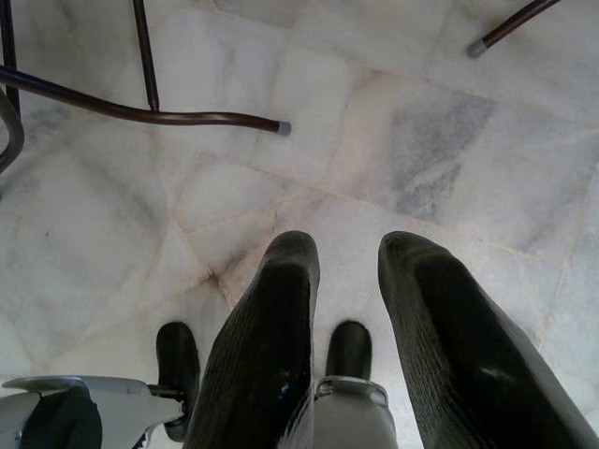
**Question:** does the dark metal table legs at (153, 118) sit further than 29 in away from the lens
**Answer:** nope

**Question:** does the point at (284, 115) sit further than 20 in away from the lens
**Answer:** yep

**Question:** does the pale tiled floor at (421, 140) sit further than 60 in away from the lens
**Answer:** nope

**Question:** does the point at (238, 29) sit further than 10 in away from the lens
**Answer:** yep

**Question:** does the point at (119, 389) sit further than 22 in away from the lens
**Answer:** nope

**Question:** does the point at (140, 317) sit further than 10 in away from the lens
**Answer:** yep

